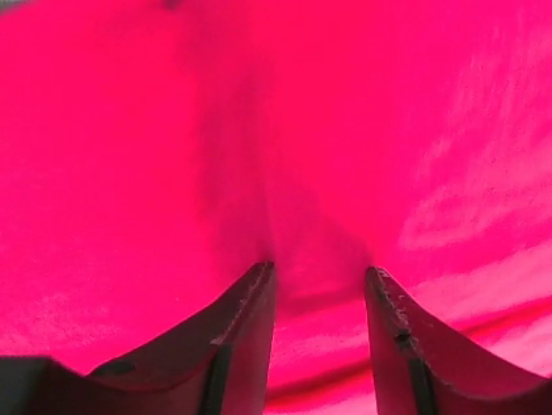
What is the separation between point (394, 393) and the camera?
9.7 cm

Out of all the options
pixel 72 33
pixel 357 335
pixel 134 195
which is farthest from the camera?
pixel 357 335

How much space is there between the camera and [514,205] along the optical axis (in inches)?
5.51

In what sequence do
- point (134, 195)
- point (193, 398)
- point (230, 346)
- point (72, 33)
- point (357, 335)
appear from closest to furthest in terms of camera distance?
point (193, 398) → point (230, 346) → point (72, 33) → point (134, 195) → point (357, 335)

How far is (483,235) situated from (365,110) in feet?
0.178

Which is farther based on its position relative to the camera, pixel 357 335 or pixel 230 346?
pixel 357 335

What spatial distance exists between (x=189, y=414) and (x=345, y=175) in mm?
83

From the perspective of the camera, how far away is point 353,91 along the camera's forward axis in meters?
0.122

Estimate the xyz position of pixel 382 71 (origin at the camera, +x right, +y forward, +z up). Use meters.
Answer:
(0.025, 0.119, 0.032)

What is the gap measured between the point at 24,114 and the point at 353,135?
3.03 inches

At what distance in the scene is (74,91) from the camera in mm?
120

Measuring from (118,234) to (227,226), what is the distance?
2.8cm

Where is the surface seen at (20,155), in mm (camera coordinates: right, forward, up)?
(-60, 127, 12)

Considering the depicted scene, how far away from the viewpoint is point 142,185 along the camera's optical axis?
0.133 m

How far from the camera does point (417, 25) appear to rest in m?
0.115

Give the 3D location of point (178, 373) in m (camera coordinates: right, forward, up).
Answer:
(-0.014, 0.074, -0.024)

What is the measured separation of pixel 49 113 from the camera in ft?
0.401

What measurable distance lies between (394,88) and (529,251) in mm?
70

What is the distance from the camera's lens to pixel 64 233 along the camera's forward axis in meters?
0.139

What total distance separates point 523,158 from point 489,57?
31 millimetres

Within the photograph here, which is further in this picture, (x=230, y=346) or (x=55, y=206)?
(x=55, y=206)

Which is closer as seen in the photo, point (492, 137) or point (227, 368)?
point (227, 368)

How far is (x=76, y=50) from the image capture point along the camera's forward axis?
0.116 meters
